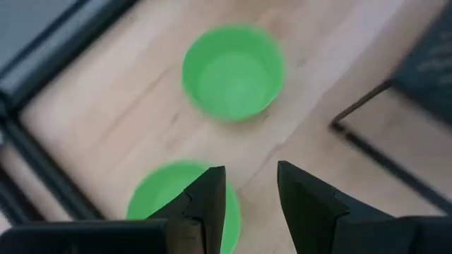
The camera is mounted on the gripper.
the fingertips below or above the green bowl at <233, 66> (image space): below
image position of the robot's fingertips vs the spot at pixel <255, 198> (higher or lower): higher
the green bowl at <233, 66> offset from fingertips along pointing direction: 23.3 centimetres
